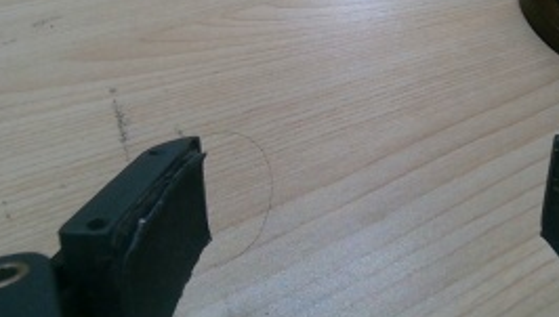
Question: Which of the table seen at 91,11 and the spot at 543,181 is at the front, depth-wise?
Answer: spot at 543,181

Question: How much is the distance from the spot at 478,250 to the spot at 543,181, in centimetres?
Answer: 4.3

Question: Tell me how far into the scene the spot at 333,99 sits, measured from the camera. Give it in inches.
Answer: 7.5

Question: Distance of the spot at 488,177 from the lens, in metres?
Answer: 0.170

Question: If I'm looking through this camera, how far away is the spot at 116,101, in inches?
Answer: 7.5

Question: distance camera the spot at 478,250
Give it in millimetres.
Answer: 154

